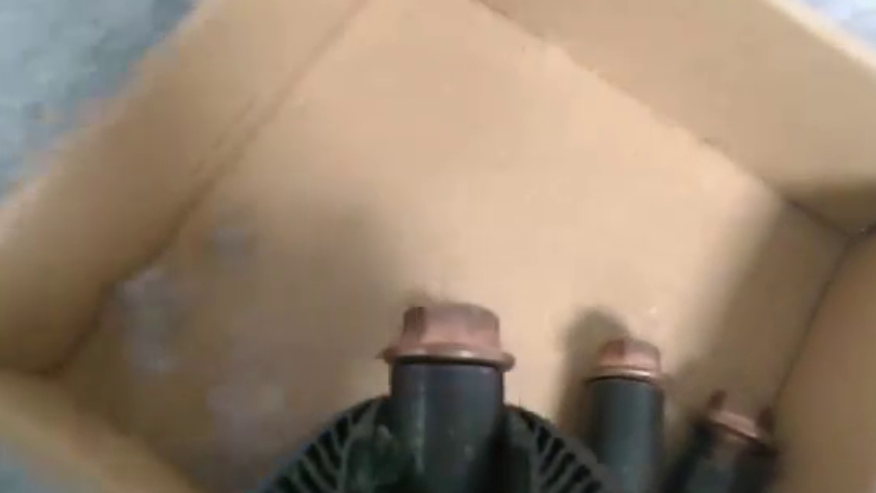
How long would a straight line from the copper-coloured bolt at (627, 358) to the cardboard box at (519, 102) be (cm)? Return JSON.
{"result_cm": 7.8}
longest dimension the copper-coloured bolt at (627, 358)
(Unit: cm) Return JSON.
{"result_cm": 1.5}
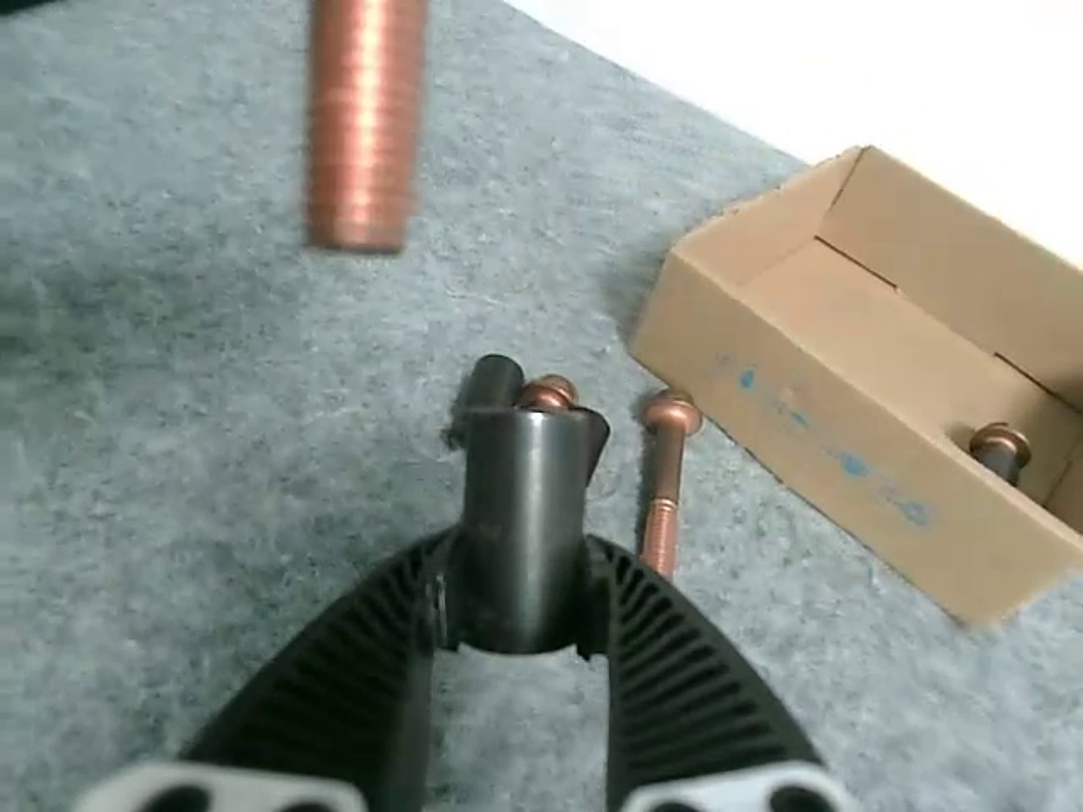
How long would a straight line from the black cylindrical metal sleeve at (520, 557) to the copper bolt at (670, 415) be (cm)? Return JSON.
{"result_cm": 14.4}
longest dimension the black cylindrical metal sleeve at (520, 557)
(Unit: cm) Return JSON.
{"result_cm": 3.6}
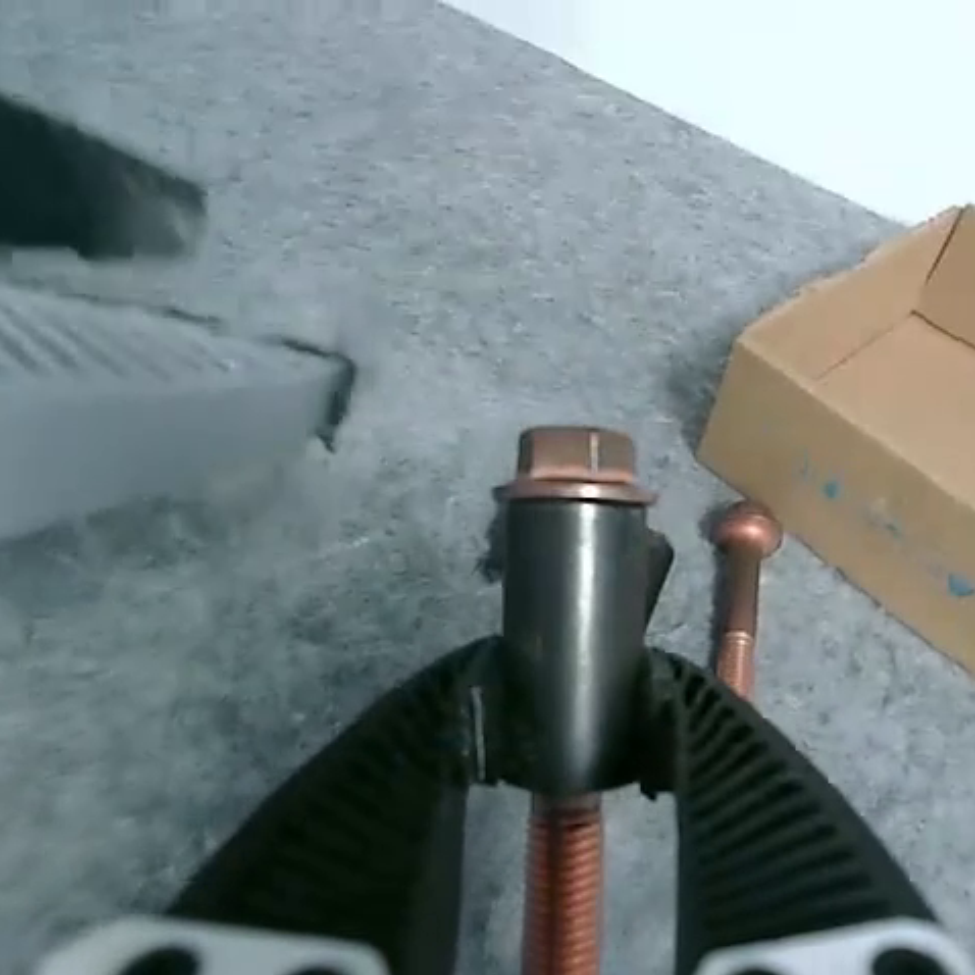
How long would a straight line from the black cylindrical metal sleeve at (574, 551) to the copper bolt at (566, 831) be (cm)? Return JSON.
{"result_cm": 3.4}
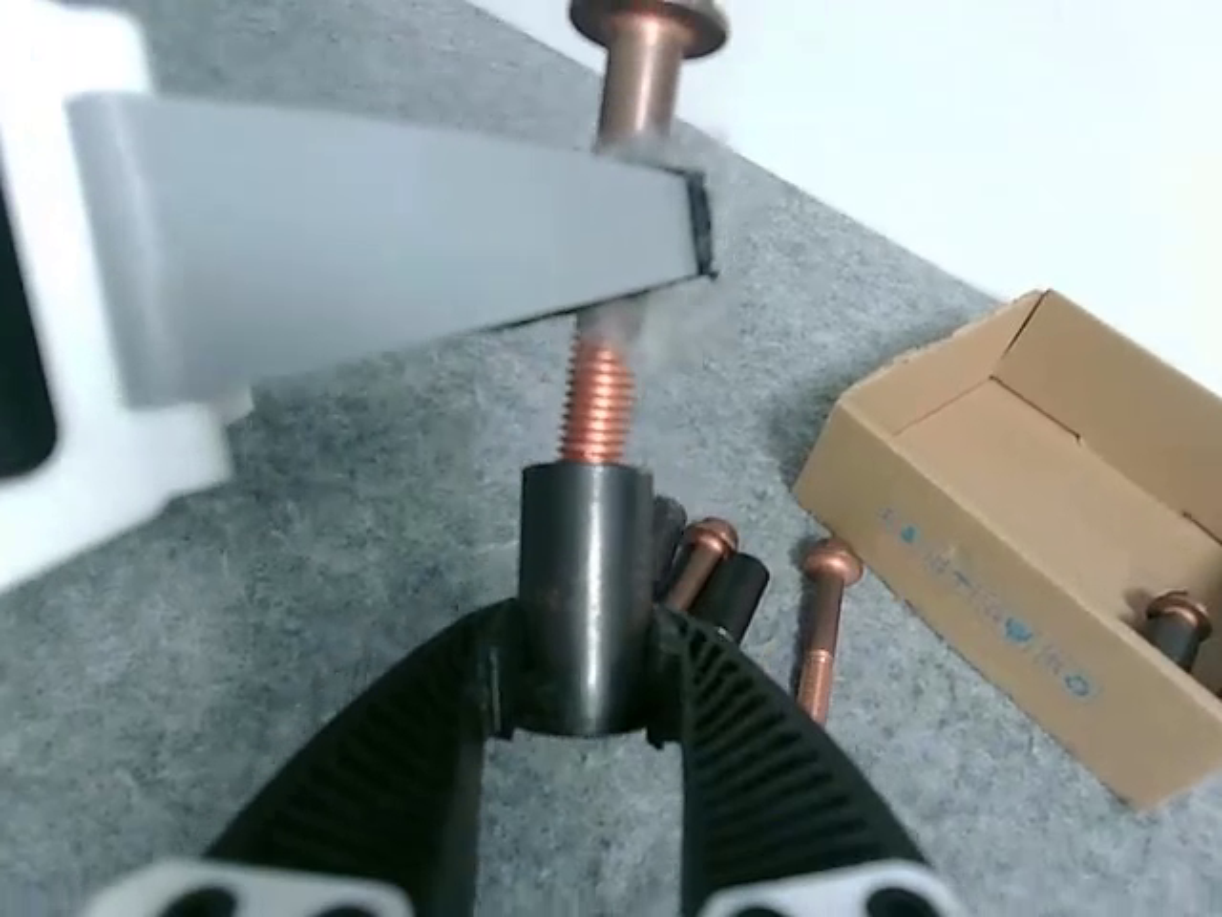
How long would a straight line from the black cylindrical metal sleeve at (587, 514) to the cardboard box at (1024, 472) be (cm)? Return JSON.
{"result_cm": 31.2}
